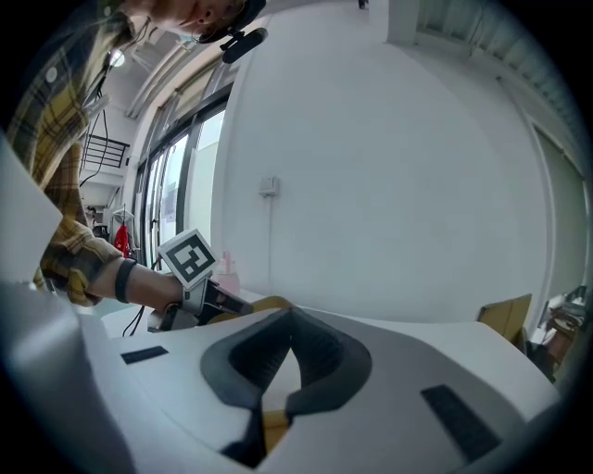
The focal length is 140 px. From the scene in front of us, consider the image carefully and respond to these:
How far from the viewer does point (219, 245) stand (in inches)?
28.06

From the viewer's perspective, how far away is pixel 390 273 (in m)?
0.465

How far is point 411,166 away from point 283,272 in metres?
0.705

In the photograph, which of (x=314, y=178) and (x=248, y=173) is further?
(x=248, y=173)

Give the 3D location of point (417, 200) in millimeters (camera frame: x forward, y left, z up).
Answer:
(427, -471, 141)

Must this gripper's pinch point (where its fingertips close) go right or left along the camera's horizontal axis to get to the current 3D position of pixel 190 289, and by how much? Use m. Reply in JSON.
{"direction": "left", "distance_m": 0.139}

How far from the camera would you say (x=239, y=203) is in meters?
0.690

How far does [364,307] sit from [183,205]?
6.080 feet

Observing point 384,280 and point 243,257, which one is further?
point 243,257

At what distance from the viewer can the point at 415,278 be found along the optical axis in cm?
43.0

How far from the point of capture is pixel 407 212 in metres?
0.443

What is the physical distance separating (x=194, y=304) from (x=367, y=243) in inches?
21.28

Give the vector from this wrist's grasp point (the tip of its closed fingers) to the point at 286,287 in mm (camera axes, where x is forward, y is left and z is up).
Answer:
(501, 29, -175)

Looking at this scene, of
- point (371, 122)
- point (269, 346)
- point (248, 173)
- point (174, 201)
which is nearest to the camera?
point (269, 346)

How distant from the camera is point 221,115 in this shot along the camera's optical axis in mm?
1198

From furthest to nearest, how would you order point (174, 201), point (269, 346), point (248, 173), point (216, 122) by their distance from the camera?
1. point (174, 201)
2. point (216, 122)
3. point (248, 173)
4. point (269, 346)

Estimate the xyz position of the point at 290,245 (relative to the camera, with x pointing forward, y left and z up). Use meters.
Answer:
(0.601, 0.019, -0.039)

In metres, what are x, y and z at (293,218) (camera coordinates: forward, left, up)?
(0.595, 0.007, 0.081)

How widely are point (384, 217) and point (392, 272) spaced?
0.703 feet

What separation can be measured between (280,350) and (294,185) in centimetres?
59.1

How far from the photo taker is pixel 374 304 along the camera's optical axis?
48.0 cm

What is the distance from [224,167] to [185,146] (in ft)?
4.129

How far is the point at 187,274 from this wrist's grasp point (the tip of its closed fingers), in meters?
0.151

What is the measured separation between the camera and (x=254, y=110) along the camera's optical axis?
0.659m

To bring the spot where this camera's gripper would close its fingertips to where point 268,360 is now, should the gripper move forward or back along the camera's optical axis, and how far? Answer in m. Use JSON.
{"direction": "back", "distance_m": 0.027}

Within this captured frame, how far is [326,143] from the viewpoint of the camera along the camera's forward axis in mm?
537

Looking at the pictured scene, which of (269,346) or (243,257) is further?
(243,257)
